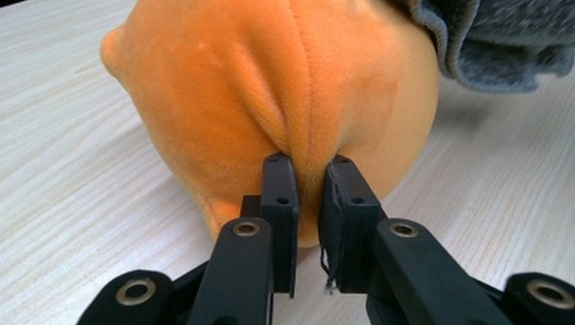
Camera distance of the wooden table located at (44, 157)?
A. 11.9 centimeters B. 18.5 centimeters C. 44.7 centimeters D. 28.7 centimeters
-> B. 18.5 centimeters
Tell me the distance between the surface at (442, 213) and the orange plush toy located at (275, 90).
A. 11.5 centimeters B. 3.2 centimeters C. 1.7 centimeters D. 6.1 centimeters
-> A. 11.5 centimeters
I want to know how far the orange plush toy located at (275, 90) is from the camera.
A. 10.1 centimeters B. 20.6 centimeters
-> A. 10.1 centimeters
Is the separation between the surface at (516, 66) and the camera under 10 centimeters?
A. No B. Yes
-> A. No
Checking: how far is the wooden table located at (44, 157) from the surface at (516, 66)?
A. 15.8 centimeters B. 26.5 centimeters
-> B. 26.5 centimeters
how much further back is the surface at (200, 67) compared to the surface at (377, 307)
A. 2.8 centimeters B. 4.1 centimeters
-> B. 4.1 centimeters
